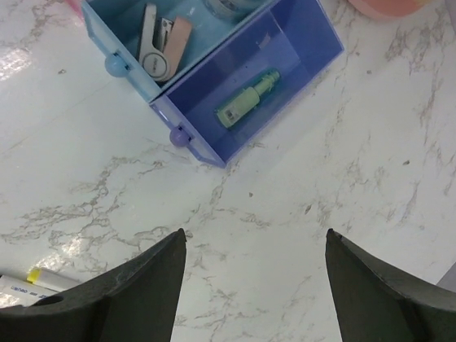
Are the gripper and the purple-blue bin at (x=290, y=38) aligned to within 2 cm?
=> nope
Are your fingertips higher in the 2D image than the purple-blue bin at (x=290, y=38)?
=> nope
